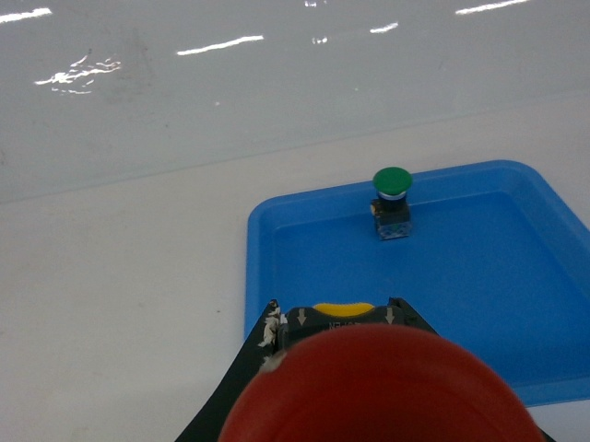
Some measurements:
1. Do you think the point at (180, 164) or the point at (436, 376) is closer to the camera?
point at (436, 376)
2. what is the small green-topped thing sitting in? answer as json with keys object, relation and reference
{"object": "green-topped thing", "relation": "in", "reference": "blue tray"}
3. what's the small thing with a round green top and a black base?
it looks like a push button with a mushroom-shaped cap.
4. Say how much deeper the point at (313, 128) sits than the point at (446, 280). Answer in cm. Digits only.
21.6
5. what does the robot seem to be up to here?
it seems to be working over a tray, maybe to pick up or place a small part.
